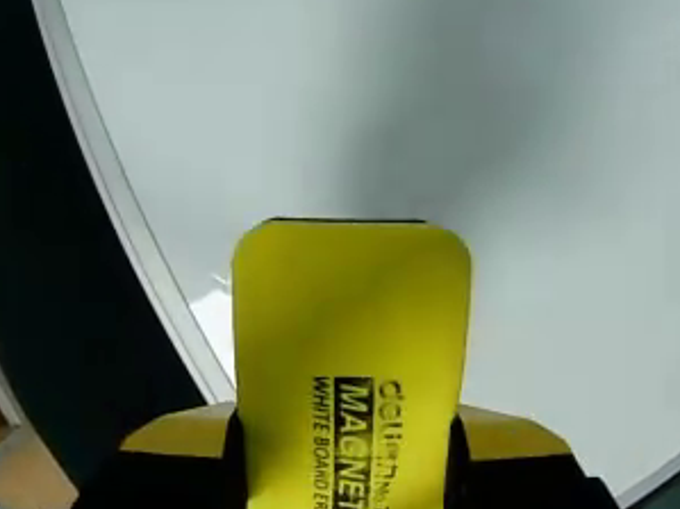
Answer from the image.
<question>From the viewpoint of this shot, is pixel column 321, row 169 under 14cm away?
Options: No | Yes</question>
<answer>No</answer>
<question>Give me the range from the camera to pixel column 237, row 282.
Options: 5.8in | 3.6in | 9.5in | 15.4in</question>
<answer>3.6in</answer>
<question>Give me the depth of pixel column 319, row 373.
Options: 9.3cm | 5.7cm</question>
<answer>9.3cm</answer>
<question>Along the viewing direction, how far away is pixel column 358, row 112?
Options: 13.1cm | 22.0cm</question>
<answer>22.0cm</answer>
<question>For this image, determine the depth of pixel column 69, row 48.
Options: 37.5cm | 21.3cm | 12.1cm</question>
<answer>21.3cm</answer>
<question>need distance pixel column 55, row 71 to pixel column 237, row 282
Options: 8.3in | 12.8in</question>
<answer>8.3in</answer>
